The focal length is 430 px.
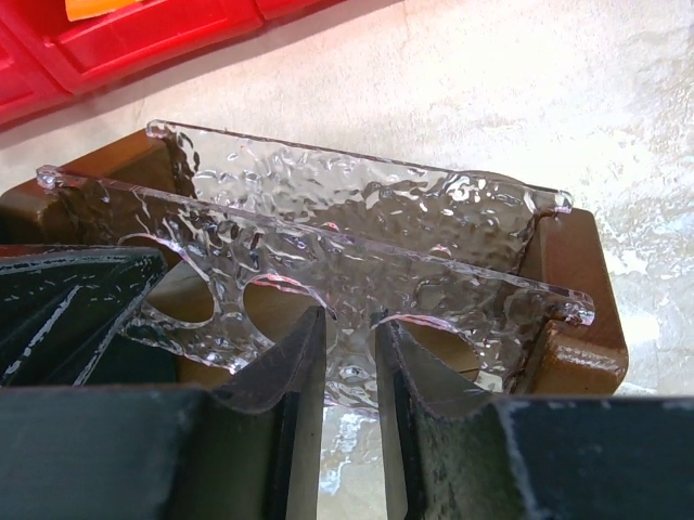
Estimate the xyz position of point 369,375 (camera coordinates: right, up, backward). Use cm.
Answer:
(0.5, -3.7, -14.4)

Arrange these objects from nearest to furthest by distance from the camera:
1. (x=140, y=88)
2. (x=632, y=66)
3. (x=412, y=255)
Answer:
(x=412, y=255), (x=632, y=66), (x=140, y=88)

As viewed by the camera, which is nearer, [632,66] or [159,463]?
[159,463]

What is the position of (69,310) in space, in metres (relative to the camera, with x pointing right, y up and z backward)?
(-0.088, -0.013, -0.129)

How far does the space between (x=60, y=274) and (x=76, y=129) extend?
7.92 inches

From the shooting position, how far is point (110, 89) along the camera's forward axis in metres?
0.269

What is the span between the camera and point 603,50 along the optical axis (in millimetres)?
217

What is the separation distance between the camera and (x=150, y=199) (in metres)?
0.132

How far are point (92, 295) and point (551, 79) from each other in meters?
0.233

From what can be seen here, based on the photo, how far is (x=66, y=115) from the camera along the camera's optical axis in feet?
0.901

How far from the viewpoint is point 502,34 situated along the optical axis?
0.740 feet

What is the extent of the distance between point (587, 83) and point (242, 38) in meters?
0.195

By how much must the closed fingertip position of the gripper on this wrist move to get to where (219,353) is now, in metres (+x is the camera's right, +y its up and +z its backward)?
(-0.049, -0.015, -0.009)

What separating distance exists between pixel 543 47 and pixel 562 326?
181 millimetres

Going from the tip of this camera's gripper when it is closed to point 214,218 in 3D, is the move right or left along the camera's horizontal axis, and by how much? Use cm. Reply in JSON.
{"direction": "left", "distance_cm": 4.1}

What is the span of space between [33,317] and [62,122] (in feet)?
0.704

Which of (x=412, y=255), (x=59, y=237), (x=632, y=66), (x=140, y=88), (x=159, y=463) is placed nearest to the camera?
(x=159, y=463)

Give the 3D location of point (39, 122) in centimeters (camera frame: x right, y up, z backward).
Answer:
(-20.9, 9.5, -27.8)

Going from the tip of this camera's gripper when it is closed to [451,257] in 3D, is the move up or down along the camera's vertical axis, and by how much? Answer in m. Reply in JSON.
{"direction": "up", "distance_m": 0.022}

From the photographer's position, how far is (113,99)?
26.8cm

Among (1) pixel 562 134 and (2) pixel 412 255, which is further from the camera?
(1) pixel 562 134

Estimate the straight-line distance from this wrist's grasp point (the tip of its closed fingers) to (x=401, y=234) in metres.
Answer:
0.043

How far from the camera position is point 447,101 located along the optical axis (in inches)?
9.14

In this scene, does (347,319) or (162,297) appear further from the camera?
(162,297)

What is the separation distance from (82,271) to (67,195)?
29 mm

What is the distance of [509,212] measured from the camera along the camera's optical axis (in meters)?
0.156

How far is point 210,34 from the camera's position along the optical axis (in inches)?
8.80
